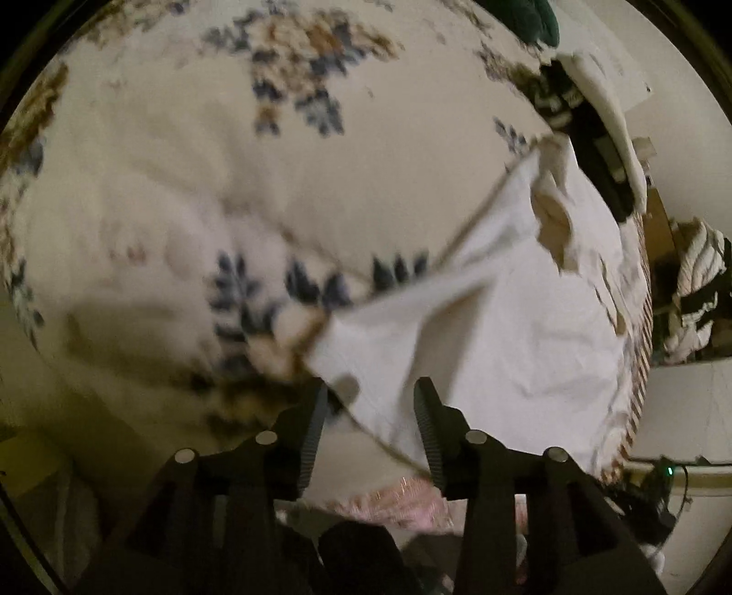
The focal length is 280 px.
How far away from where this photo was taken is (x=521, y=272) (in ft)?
0.669

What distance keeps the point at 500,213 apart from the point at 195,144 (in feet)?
0.751

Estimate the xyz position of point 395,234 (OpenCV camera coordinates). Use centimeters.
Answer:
(1.7, -4.5, 16.2)

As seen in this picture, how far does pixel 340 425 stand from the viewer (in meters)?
0.138

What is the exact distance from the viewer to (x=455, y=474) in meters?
0.068

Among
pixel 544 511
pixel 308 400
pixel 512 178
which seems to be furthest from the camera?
pixel 512 178

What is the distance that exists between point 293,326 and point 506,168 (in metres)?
0.241

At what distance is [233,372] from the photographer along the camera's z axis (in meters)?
0.122

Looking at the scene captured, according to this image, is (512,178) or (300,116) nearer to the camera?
(300,116)

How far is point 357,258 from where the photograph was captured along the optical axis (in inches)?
5.93

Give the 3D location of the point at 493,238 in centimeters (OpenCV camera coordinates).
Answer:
(9.7, -5.4, 19.6)

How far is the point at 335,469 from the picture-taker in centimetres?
13.2

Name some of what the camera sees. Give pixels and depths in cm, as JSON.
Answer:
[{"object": "cream fleece blanket", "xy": [293, 192], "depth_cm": 14.2}]

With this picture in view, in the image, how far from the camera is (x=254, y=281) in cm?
12.9

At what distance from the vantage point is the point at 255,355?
126 mm

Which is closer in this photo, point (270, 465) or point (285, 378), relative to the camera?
point (270, 465)

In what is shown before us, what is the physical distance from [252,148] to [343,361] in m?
0.133

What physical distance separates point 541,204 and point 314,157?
0.748 ft
